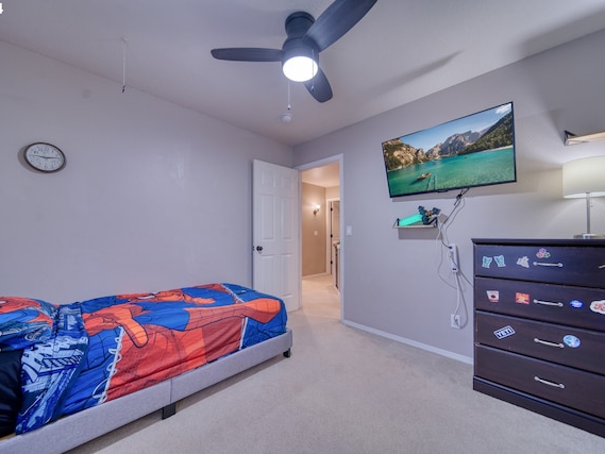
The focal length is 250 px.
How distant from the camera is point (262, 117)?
3.10 meters

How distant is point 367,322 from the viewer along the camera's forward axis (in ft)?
10.3

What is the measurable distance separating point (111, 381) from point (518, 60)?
12.4ft

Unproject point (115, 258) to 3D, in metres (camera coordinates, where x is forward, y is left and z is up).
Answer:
(2.37, 1.86, -0.31)

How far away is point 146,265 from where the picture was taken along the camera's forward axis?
2.57 m

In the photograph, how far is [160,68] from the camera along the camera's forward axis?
2183 millimetres

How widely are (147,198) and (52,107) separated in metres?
1.02

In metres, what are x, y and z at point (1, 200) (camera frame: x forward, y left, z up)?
(1.85, 2.37, 0.21)

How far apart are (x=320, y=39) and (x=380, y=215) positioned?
2.02m

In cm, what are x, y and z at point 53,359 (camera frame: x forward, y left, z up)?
(121, 127, -68)

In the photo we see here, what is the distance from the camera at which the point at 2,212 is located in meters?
1.86

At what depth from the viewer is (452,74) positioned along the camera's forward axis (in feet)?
7.64

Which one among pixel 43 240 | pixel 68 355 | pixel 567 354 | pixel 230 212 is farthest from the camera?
pixel 230 212

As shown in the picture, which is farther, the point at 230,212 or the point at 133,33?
the point at 230,212

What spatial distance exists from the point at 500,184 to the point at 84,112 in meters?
3.82

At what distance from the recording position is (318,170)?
5.38 meters

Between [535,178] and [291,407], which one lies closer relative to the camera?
[291,407]

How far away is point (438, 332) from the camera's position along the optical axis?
2.56m

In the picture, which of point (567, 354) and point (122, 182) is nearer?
point (567, 354)

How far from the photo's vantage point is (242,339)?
6.62 ft

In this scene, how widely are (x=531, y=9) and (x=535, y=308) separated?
199 cm

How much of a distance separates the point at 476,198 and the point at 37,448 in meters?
3.42

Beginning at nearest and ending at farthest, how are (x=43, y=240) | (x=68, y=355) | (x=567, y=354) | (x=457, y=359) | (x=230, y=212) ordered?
(x=68, y=355)
(x=567, y=354)
(x=43, y=240)
(x=457, y=359)
(x=230, y=212)
